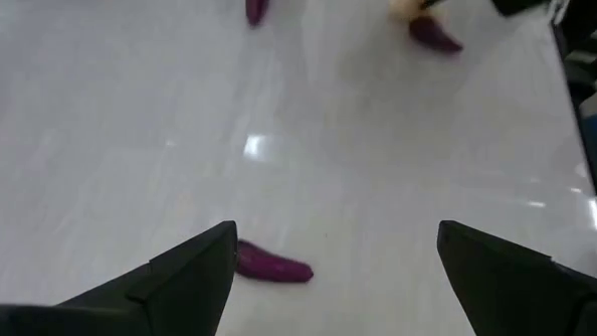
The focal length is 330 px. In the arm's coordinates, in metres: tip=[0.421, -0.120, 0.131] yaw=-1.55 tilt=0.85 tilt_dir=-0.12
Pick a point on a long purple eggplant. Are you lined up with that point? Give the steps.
Long purple eggplant: pixel (424, 28)
Spot straight below the gripper: (295, 300)
Gap right in the picture ≈ 0.125 m
Gap up in the picture ≈ 0.262 m
Picture right, in the arm's axes = (cos(yaw), sin(yaw)) = (cos(-1.55), sin(-1.55)) = (0.021, -1.000)
Picture up, in the arm's axes = (-sin(yaw), cos(yaw)) = (1.000, 0.021)
Move = gap right × picture right + gap up × picture up = 0.125 × (0.021, -1.000) + 0.262 × (1.000, 0.021) = (0.265, -0.119) m
New position = tip + move = (0.421, -0.120) + (0.265, -0.119) = (0.686, -0.239) m
Distance to move = √(0.265² + (-0.119)²) = 0.290 m
Lined up (within 0.02 m)? 0.290 ≥ 0.02, so no
